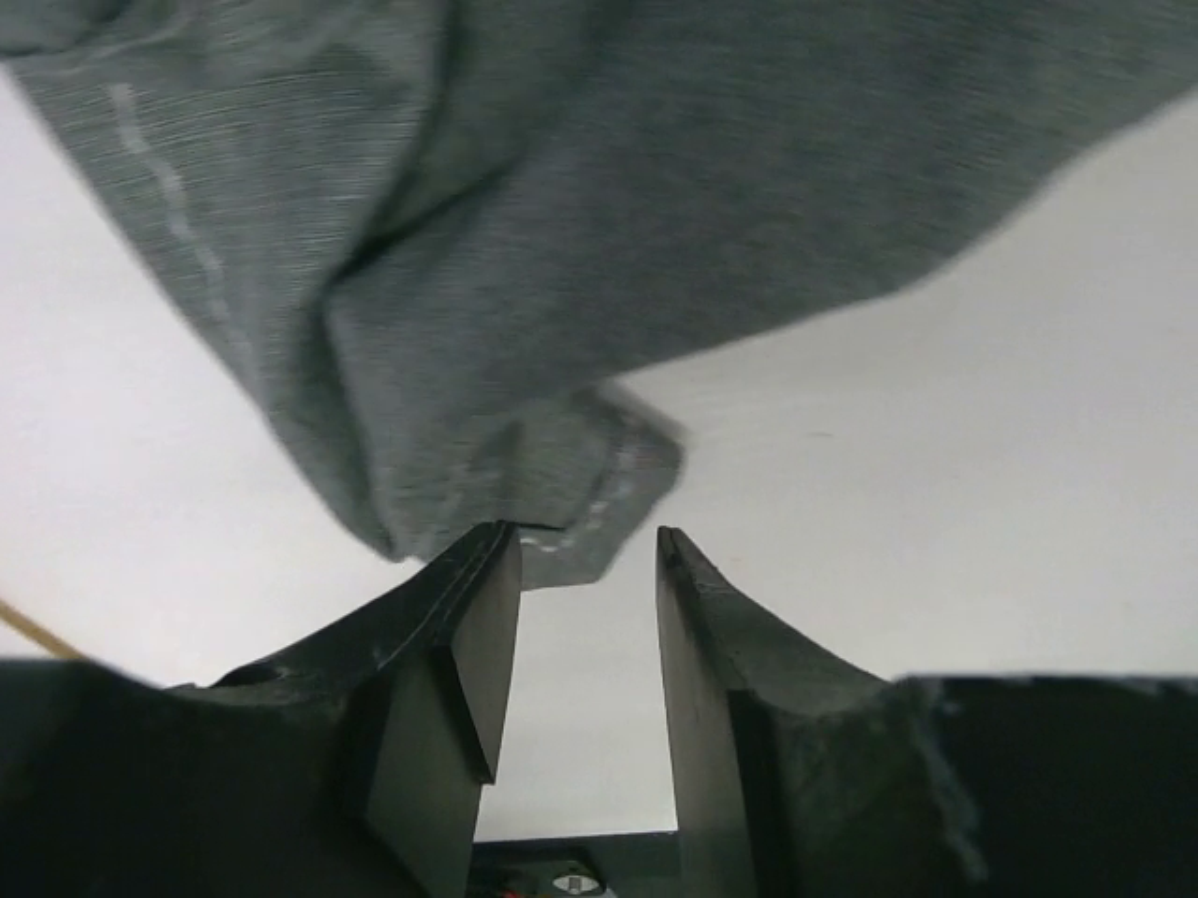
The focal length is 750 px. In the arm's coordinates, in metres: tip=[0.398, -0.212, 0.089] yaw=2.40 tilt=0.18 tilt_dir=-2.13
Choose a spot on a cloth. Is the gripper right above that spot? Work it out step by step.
Cloth: at (435, 216)
Going straight down, the gripper lands at: (592, 376)
Offset right in the image ≈ -0.037 m
Offset up in the image ≈ 0.036 m
Image right, in the arm's axes = (cos(yaw), sin(yaw)) = (cos(2.40), sin(2.40)) = (-0.737, 0.675)
Image up, in the arm's axes = (-sin(yaw), cos(yaw)) = (-0.675, -0.737)
Move = offset right · image right + offset up · image up = -0.037 · (-0.737, 0.675) + 0.036 · (-0.675, -0.737) = (0.003, -0.052) m
Target = tip + move = (0.398, -0.212) + (0.003, -0.052) = (0.401, -0.264) m
Distance to move = √(0.003² + (-0.052)²) = 0.052 m
Lined up (within 0.02 m)? 0.052 ≥ 0.02, so no
